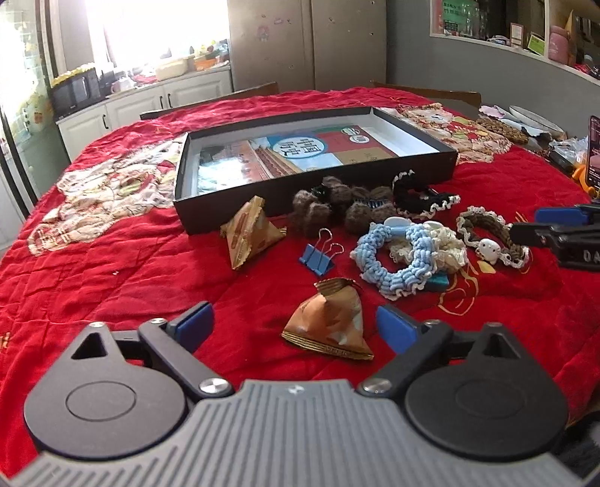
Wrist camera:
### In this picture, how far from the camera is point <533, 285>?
It's roughly 17.4 centimeters from the lens.

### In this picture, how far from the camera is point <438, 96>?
It's roughly 83.0 centimeters from the lens.

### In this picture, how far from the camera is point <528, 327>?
It's roughly 14.6 centimeters from the lens.

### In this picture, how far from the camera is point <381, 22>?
It's roughly 122.3 centimeters from the lens.

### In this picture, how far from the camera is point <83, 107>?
It's roughly 136.9 centimeters from the lens.

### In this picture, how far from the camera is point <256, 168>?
It's roughly 33.9 centimeters from the lens.

